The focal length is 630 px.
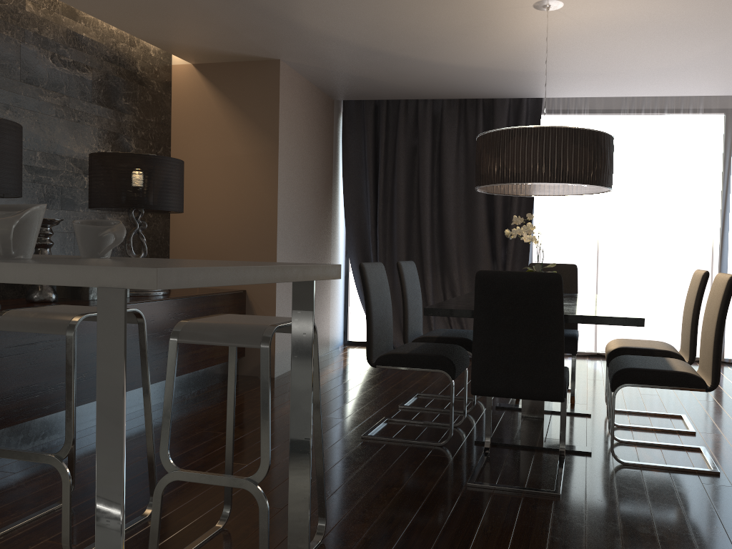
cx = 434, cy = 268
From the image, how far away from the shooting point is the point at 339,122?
6.40 m

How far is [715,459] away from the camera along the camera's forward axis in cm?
325

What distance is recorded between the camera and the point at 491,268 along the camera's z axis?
6.35 metres

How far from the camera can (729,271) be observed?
6.10 m

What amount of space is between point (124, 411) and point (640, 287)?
5.72 metres

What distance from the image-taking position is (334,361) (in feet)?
18.9

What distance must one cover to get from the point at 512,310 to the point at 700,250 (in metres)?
4.17

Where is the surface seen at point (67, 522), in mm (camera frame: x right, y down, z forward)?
(-1186, 819, 2028)

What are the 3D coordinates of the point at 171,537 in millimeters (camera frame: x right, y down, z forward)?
(-941, 958, 2239)

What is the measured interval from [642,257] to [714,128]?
4.69 feet

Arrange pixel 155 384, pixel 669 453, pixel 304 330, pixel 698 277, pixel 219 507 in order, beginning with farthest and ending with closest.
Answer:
pixel 155 384, pixel 698 277, pixel 669 453, pixel 219 507, pixel 304 330

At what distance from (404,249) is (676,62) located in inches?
117

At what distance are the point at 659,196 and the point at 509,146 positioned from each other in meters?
3.40

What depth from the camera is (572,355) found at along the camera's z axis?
430cm

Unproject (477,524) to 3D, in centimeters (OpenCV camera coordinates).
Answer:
(16, 98, 241)

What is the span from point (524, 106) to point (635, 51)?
174 cm

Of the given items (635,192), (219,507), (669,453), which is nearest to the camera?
(219,507)

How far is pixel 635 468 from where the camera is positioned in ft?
10.1

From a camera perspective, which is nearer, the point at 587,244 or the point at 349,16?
the point at 349,16

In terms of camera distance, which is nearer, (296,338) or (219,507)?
(296,338)

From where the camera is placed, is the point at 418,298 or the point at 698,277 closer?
the point at 698,277

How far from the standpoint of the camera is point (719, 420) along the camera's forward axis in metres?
4.02

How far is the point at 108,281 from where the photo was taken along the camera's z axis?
1.19 meters
